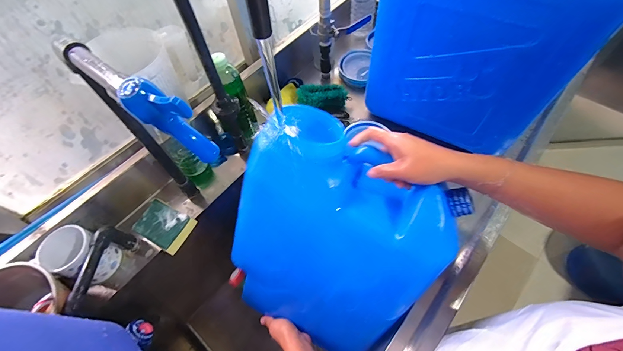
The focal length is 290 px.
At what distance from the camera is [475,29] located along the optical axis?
0.413 meters

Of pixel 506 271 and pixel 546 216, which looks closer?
pixel 546 216

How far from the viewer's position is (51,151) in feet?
1.838

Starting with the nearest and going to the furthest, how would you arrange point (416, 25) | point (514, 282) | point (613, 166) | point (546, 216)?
point (546, 216)
point (416, 25)
point (514, 282)
point (613, 166)

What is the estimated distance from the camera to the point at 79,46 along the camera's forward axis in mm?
305

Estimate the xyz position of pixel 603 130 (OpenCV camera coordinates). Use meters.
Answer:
(1.700, -0.263, 1.666)

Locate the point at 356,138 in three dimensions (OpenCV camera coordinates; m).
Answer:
(0.066, -0.055, 0.420)

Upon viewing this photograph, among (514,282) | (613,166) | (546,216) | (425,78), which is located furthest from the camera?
(613,166)

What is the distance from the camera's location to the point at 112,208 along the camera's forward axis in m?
0.602

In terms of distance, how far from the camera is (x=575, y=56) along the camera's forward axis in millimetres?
391

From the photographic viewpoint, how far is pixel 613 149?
1632 millimetres

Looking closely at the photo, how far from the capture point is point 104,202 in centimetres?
55.3

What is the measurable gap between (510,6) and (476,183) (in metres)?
0.238

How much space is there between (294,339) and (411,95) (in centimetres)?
50.2

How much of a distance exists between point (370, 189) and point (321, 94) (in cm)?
35.0

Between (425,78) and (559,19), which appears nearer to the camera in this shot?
(559,19)

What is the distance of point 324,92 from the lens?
2.299 feet

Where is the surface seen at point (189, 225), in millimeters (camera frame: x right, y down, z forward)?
(-242, 99, 569)

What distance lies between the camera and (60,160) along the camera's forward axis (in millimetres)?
583

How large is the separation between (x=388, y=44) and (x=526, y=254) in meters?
1.351

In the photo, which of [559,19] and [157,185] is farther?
[157,185]

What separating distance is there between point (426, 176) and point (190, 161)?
1.486 feet

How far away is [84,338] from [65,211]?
12.30 inches
